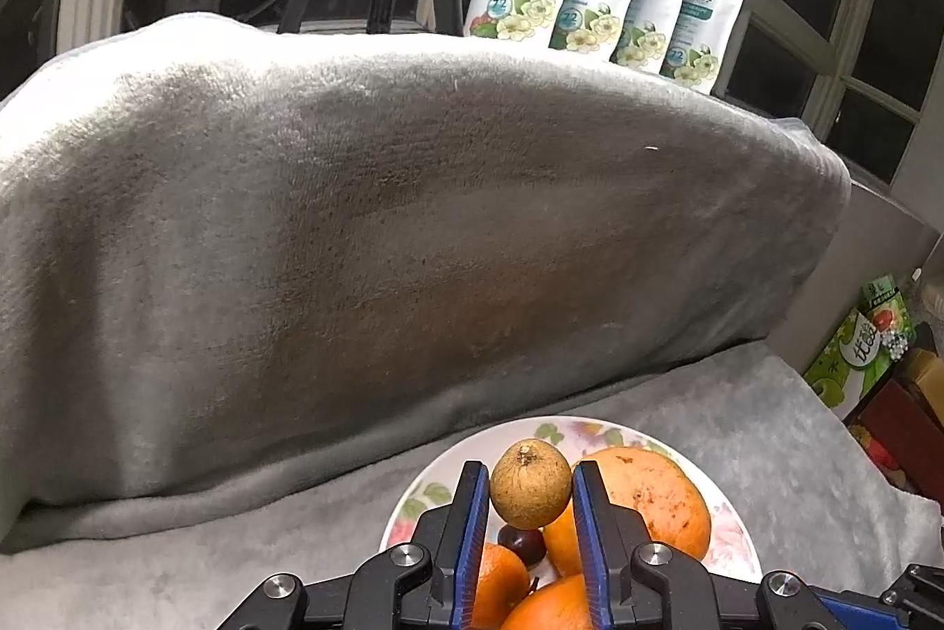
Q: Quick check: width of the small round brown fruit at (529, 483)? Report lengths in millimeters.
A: 27
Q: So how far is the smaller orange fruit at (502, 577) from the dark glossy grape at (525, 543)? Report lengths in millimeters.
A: 30
